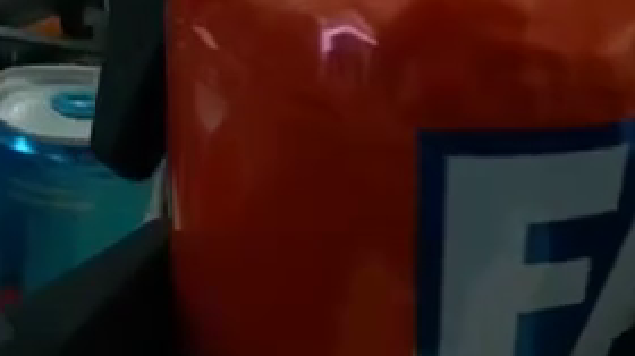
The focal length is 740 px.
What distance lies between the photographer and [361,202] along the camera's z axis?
66 millimetres

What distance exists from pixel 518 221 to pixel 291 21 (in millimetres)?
26

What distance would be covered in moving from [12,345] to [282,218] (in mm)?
27

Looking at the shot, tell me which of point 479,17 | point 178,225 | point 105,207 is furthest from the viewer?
point 105,207

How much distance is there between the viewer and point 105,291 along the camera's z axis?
0.081 m

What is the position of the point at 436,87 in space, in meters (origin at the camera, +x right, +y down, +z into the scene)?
(0.010, -0.008, 0.060)

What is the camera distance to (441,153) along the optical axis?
0.062m

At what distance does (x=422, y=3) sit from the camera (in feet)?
0.192

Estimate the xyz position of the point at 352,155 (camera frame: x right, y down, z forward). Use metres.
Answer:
(0.003, -0.002, 0.065)

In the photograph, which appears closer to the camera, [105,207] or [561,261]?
[561,261]

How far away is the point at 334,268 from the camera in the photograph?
0.069m

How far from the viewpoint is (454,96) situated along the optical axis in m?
0.060

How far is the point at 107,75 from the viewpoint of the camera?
0.090 metres

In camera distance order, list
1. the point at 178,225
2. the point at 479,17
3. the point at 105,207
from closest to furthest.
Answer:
1. the point at 479,17
2. the point at 178,225
3. the point at 105,207

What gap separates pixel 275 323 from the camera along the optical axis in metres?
0.074

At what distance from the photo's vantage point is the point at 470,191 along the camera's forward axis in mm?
63

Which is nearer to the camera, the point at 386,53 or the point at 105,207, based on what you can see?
the point at 386,53

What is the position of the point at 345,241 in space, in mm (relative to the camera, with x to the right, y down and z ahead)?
(3, 6, 68)

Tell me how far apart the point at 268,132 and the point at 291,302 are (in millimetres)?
17

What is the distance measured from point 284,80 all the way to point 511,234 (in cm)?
2.4

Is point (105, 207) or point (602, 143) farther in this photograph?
point (105, 207)
